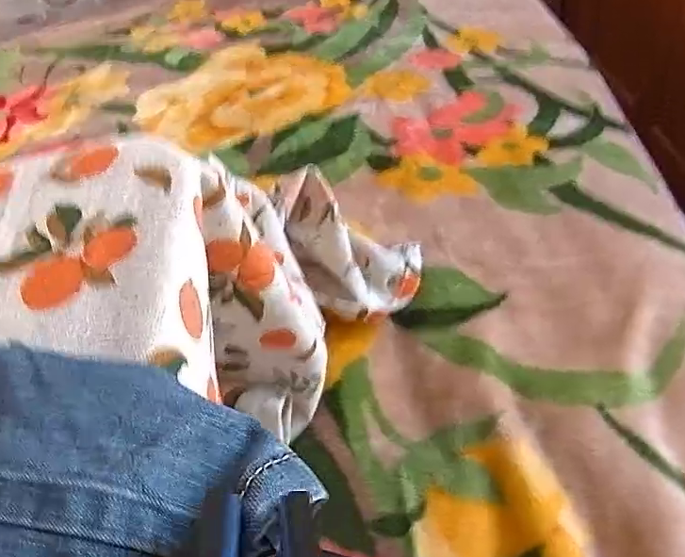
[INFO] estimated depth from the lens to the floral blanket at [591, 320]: 45.1 centimetres
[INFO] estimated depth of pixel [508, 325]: 45.7 centimetres
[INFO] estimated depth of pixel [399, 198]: 59.5 centimetres
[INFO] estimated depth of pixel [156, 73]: 87.9 centimetres
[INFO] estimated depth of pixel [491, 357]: 43.5 centimetres
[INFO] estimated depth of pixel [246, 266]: 23.9 centimetres
